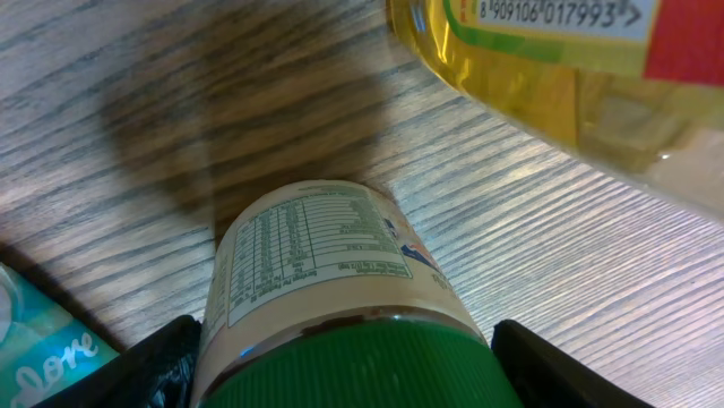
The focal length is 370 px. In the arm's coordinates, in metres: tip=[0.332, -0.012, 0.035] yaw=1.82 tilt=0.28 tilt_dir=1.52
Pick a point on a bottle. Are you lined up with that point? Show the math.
Bottle: pixel (596, 71)
Where the gripper would land: (328, 246)
Offset right in the image ≈ 0.022 m
Offset up in the image ≈ 0.070 m
Image right, in the arm's axes = (cos(yaw), sin(yaw)) = (cos(1.82), sin(1.82)) = (-0.247, 0.969)
Image up, in the arm's axes = (-sin(yaw), cos(yaw)) = (-0.969, -0.247)
Move = offset right × image right + offset up × image up = 0.022 × (-0.247, 0.969) + 0.070 × (-0.969, -0.247) = (-0.073, 0.004) m
Goal = tip + move = (0.332, -0.012) + (-0.073, 0.004) = (0.259, -0.008) m
Length of the move = √((-0.073)² + 0.004²) = 0.073 m
Lined up (within 0.02 m)? 0.073 ≥ 0.02, so no
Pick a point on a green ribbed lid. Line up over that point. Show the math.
Green ribbed lid: pixel (376, 363)
Where the gripper would land: (328, 246)
Offset right in the image ≈ -0.004 m
Offset up in the image ≈ 0.025 m (as if seen from straight overhead; perspective puts the point's pixel below the landing spot)
Image right, in the arm's axes = (cos(yaw), sin(yaw)) = (cos(1.82), sin(1.82)) = (-0.247, 0.969)
Image up, in the arm's axes = (-sin(yaw), cos(yaw)) = (-0.969, -0.247)
Move = offset right × image right + offset up × image up = -0.004 × (-0.247, 0.969) + 0.025 × (-0.969, -0.247) = (-0.023, -0.010) m
Goal = tip + move = (0.332, -0.012) + (-0.023, -0.010) = (0.309, -0.022) m
Length of the move = √((-0.023)² + (-0.010)²) = 0.025 m
Lined up to begin with (within 0.02 m)? 0.025 ≥ 0.02, so no
